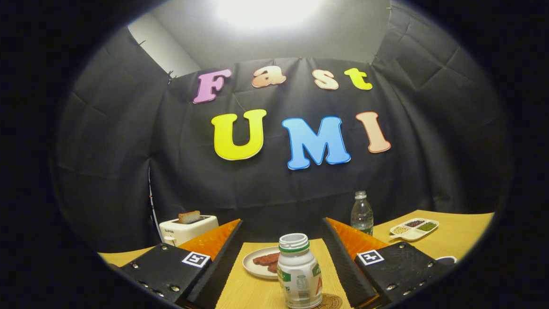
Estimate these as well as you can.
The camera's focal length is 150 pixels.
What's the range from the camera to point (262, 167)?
I'd estimate 72.2 cm.
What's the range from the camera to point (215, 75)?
I'd estimate 92.3 cm.
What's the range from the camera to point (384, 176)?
I'd estimate 69.1 cm.
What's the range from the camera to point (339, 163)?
I'd estimate 73.4 cm.
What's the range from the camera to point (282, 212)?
I'd estimate 66.0 cm.
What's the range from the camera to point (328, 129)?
I'd estimate 79.6 cm.
